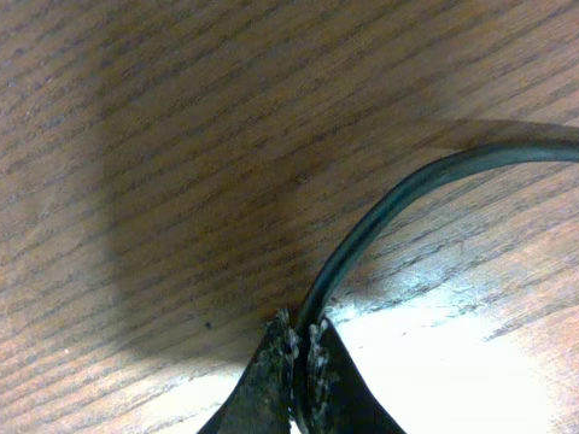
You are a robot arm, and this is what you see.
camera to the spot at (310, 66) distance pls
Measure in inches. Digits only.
3.2

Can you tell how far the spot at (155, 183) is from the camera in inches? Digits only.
3.5

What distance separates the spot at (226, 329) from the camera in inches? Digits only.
3.9

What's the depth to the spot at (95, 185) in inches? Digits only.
3.5

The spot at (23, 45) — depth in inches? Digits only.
3.2

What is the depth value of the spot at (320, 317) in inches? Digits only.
3.7

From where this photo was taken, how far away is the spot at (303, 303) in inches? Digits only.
3.7

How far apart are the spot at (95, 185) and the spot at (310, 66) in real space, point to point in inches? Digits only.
2.2

